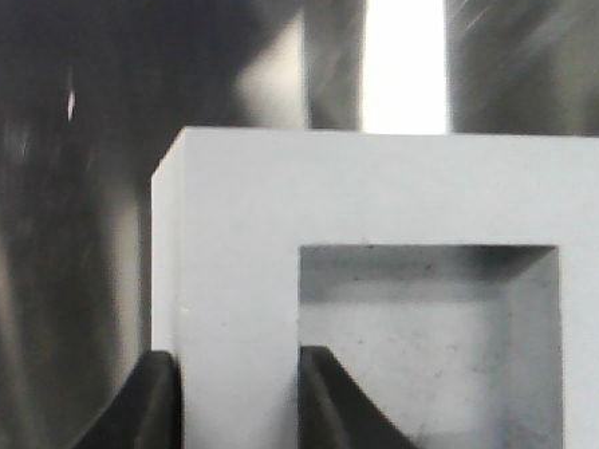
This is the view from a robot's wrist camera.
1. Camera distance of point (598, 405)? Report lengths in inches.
4.9
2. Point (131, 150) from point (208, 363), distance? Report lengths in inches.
4.9
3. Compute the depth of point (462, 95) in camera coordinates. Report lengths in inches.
9.7
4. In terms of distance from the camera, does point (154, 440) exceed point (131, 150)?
Nope
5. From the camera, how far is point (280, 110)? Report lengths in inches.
8.7
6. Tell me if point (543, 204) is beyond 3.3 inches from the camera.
Yep
